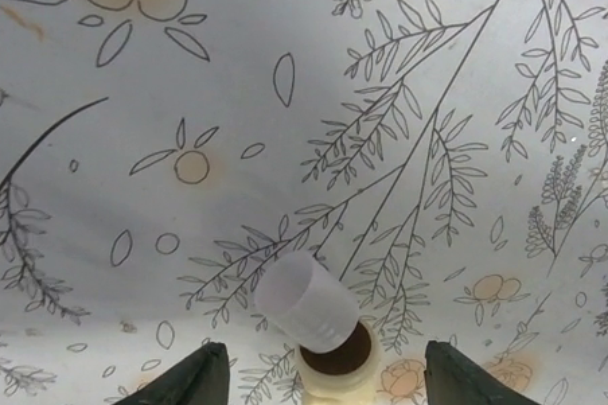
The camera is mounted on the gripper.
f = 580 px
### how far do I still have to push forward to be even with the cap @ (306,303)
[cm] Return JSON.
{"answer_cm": 0.6}

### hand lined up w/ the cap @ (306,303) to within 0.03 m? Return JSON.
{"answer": true}

